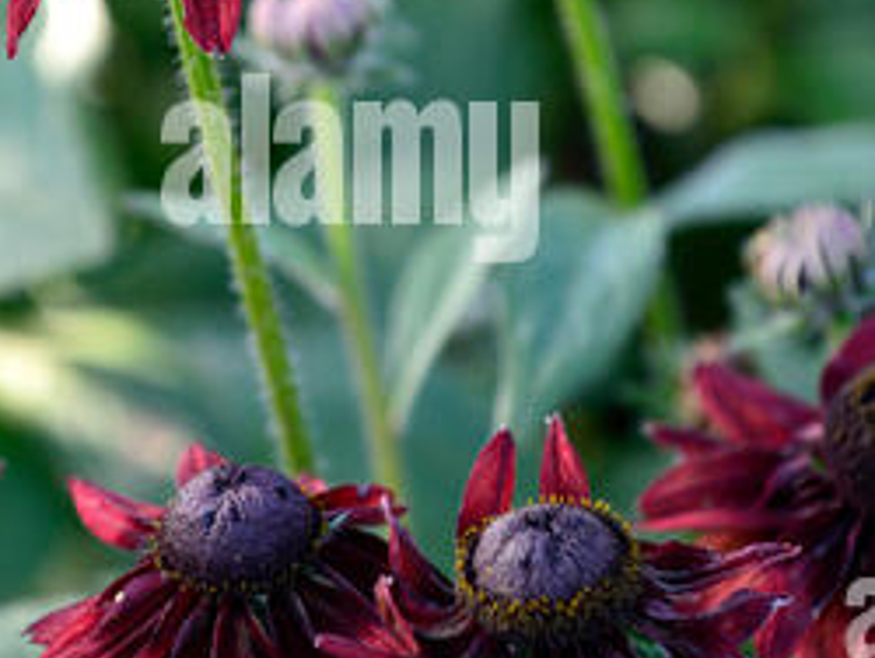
> What is the distance between the camera and the dark red flower at (572, 628)?
A) 67 mm
B) 495 mm
C) 130 mm
D) 253 mm
B
> how far apart the dark red flower at (572, 628) and the flower stem at (281, 418)
A) 112 mm
B) 72 mm
A
> Next, the distance between the spot at pixel (449, 134) and the flower center disc at (547, 568).
A) 713 mm
B) 328 mm
C) 151 mm
D) 70 mm
B
> Out of the flower stem at (281, 418) and the flower center disc at (547, 568), which is closer in?
A) the flower stem
B) the flower center disc
B
> Which one is closer up, the spot at pixel (337, 607) or the spot at pixel (5, 208)?
A) the spot at pixel (5, 208)
B) the spot at pixel (337, 607)
B
> At what distance from the camera does the spot at pixel (838, 50) appear?
A) 1904 mm
B) 8524 mm
C) 900 mm
D) 4029 mm
C
> What distance is the spot at pixel (449, 134) from the camera at?
A) 208 mm
B) 812 mm
C) 411 mm
D) 105 mm
B
